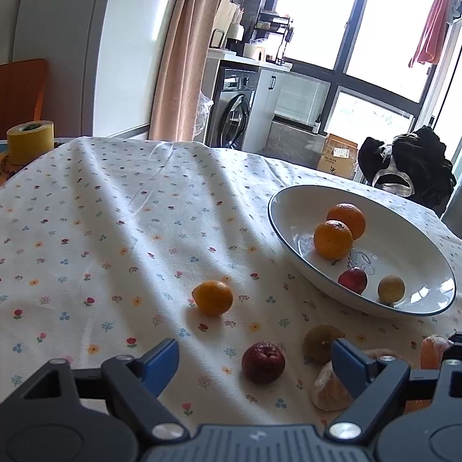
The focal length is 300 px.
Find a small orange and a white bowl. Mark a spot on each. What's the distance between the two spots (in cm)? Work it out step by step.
Small orange: at (333, 237), depth ≈ 27.6 cm
White bowl: at (392, 246), depth ≈ 33.5 cm
Offset across the image ≈ 9.0 cm
Depth offset = 33.5 - 27.6 = 5.9 cm
Straight-line distance = sqrt(offset across the image^2 + depth offset^2) = sqrt(9.0^2 + 5.9^2) = 10.8 cm
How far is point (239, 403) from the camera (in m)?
0.156
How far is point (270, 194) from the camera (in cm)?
38.6
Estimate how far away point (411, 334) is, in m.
0.241
